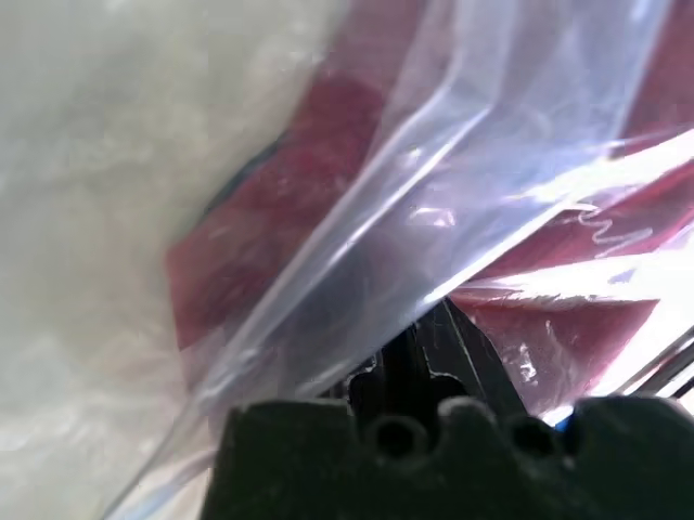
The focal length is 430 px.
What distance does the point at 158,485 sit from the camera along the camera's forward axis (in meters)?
0.108

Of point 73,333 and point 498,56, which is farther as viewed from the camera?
point 73,333

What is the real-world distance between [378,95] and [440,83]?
1.3 cm

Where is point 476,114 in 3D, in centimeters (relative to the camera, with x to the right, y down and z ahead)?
(2.8, -3.1, 9.0)

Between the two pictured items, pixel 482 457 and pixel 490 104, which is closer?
pixel 482 457

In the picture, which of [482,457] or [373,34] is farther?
[373,34]

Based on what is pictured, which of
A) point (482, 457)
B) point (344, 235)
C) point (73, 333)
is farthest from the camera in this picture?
point (73, 333)

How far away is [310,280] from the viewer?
82mm

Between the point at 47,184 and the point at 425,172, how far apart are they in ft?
0.308

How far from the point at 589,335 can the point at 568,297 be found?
0.056ft

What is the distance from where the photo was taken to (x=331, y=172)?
9.0 cm

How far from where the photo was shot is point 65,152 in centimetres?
10.6

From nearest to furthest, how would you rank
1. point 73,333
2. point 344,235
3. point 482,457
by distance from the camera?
point 482,457 < point 344,235 < point 73,333

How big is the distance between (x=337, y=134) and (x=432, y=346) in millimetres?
46

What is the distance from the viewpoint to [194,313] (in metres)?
0.097

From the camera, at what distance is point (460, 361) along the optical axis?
2.81 inches

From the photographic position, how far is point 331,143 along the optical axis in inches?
3.50

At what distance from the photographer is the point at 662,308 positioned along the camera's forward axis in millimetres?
127

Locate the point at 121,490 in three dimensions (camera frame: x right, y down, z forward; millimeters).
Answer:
(-54, 57, 105)

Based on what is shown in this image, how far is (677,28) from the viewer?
0.092 meters

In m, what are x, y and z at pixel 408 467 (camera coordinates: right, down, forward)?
(0.008, 0.025, 0.051)

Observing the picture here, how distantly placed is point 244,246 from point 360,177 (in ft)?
0.094
